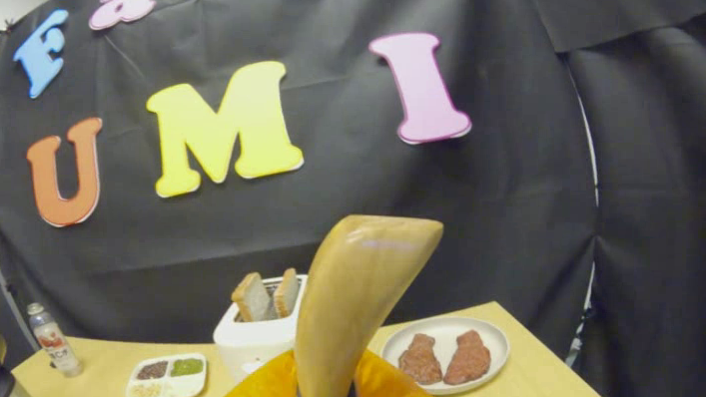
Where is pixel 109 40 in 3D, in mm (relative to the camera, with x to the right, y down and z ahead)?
(-656, -532, 600)

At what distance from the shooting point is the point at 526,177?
709mm

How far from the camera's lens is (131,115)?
64.6 centimetres

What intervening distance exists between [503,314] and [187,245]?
2.313ft

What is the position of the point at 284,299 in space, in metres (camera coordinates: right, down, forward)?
(-0.092, 0.155, 0.407)

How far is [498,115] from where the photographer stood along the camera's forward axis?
0.700 meters

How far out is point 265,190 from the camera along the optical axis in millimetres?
690

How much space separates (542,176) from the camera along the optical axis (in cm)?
70.9

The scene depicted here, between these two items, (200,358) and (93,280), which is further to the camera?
(93,280)

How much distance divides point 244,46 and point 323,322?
0.812m

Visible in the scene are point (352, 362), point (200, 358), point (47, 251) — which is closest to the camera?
point (352, 362)

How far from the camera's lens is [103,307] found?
24.20 inches

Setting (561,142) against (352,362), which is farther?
(561,142)

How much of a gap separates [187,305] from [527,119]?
3.257 ft

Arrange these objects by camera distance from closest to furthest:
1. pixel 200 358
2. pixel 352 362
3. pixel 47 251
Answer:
pixel 352 362 → pixel 200 358 → pixel 47 251

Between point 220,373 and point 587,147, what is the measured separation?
41.44 inches

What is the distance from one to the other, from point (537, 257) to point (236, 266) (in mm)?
749

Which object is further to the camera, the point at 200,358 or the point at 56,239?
the point at 56,239

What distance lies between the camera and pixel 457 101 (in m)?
0.696

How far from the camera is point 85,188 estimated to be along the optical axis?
612mm

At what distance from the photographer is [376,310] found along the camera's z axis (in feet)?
0.279

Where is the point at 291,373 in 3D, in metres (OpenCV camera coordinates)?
(-0.022, 0.077, 0.105)
